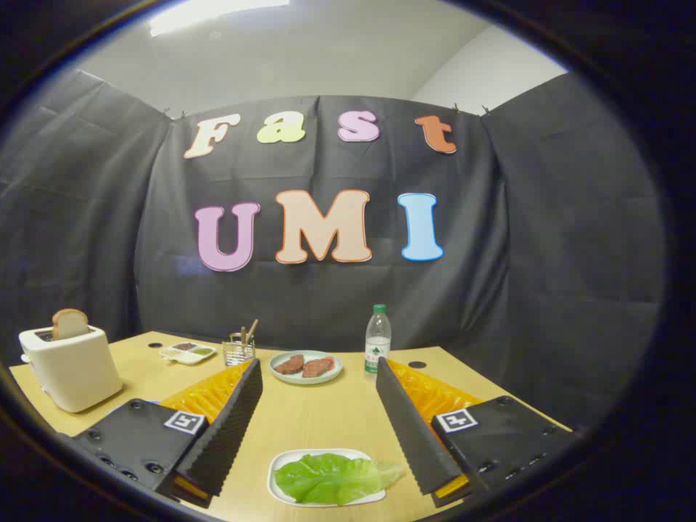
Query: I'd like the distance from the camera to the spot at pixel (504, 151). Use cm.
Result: 90
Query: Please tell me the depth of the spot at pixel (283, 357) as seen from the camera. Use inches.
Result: 25
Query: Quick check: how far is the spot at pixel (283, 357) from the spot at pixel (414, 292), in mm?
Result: 557
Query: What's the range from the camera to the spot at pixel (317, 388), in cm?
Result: 49
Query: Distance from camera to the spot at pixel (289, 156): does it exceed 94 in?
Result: no
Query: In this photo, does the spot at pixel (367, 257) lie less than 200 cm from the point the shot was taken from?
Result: yes
